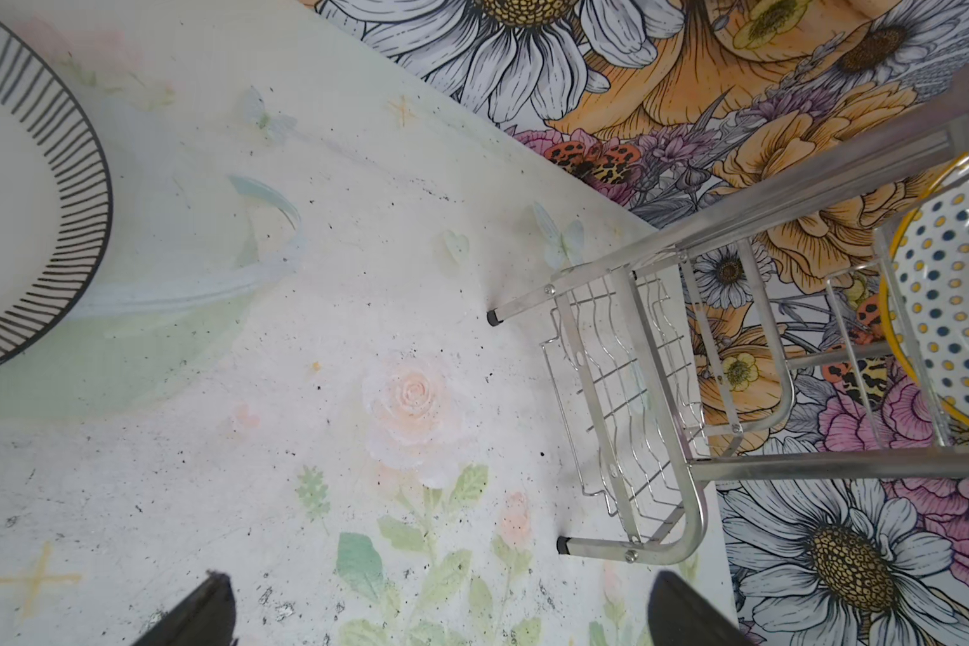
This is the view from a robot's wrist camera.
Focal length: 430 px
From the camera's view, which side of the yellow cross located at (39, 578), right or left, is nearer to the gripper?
Right.
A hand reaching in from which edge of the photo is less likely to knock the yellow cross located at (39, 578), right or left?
Right.
